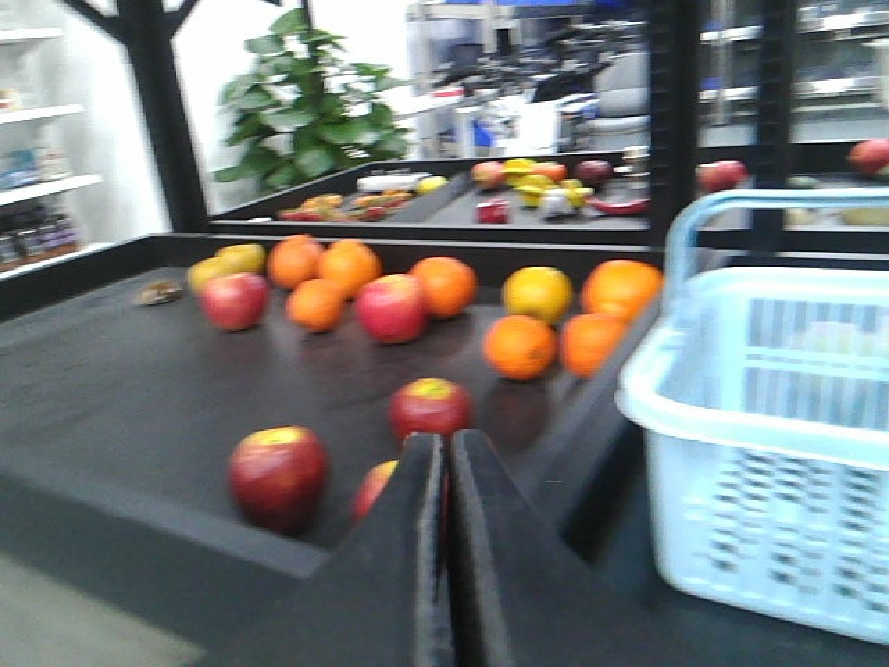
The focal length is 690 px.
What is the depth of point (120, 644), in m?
0.505
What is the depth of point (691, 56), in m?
0.908
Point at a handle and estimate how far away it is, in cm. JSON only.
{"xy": [699, 211], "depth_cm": 45.7}
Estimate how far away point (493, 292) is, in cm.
109.3
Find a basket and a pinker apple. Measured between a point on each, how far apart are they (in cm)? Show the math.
Basket: pixel (754, 388), depth ~ 61.9 cm
Pinker apple: pixel (431, 403), depth ~ 60.4 cm
Difference across the image ~ 28.9 cm
Depth difference = 61.9 - 60.4 = 1.5 cm
Distance = sqrt(difference across the image**2 + depth difference**2) = sqrt(28.9**2 + 1.5**2) = 28.9 cm
